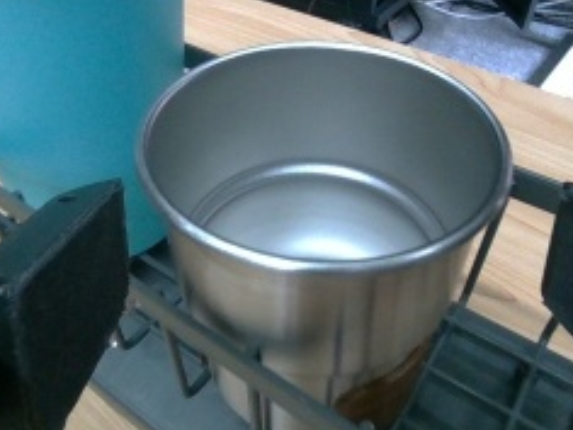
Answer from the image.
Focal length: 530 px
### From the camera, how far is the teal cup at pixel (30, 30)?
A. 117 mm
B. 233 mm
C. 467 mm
A. 117 mm

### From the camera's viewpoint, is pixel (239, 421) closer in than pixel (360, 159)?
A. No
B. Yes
A. No

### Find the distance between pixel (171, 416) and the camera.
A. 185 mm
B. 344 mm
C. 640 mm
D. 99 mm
A. 185 mm

